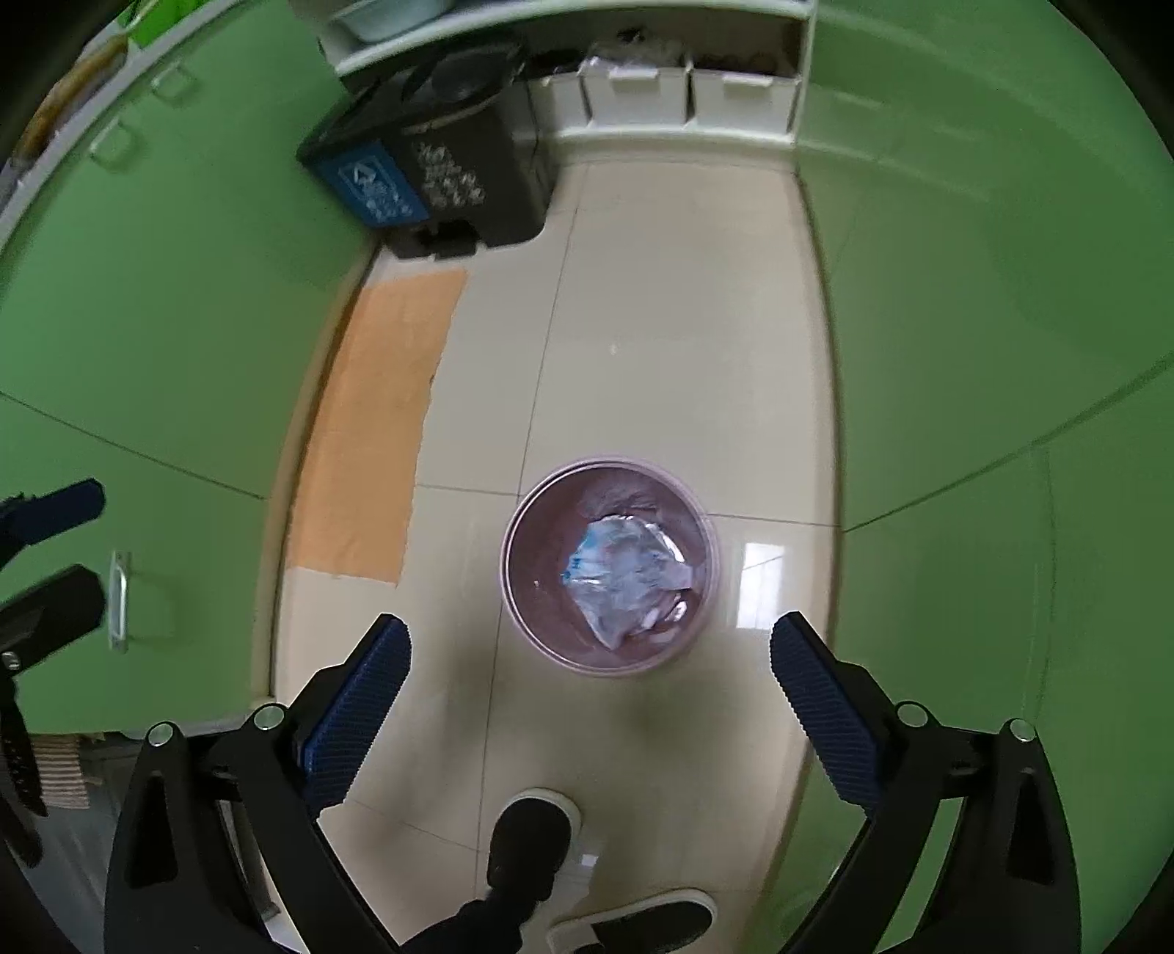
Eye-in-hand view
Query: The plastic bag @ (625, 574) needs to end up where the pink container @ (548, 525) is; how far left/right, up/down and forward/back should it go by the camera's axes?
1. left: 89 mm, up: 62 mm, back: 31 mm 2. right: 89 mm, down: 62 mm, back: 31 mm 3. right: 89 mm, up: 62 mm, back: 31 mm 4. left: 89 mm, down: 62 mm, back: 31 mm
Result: 1.
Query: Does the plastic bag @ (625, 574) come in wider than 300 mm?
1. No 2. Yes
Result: 1.
